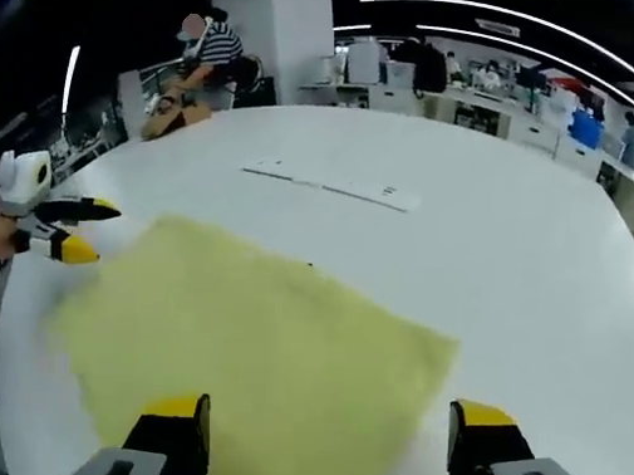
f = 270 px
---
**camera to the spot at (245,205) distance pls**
33.6 cm.

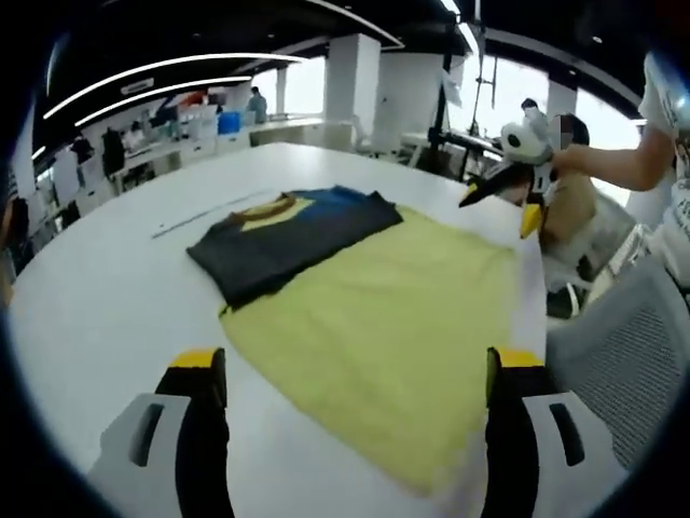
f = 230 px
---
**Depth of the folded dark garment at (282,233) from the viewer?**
31.0 cm.

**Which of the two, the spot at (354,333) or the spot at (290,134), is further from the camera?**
The spot at (290,134).

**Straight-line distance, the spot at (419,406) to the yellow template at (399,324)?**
8.7 cm.

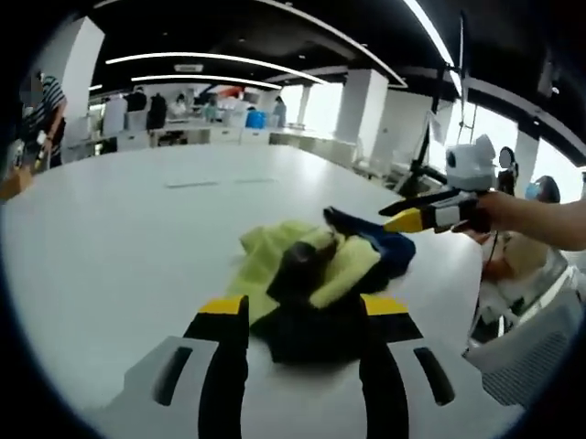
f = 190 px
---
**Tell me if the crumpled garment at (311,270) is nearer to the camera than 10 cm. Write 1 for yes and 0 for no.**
0

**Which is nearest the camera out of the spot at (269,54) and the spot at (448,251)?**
The spot at (448,251).

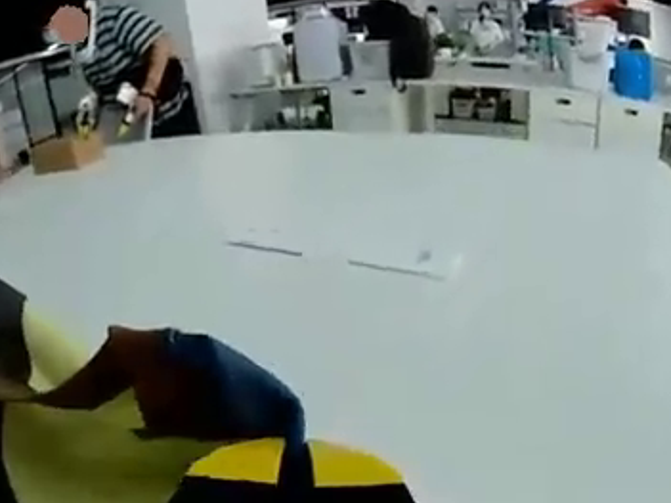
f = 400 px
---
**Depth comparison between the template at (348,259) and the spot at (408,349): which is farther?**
The template at (348,259).

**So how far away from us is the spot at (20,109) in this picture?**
416.1 cm.

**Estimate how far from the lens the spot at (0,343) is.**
15.7 cm.

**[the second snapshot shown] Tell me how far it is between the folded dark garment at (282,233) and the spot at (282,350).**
17.7 cm.

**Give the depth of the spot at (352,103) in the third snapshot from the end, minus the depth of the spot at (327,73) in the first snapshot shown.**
110.0 cm.

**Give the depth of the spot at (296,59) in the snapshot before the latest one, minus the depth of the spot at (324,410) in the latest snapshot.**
339.3 cm.

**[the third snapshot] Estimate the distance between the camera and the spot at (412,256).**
26.4 cm.

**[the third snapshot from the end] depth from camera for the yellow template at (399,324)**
21.5 cm.

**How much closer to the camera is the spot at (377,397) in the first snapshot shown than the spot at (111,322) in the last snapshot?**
25.3 cm.

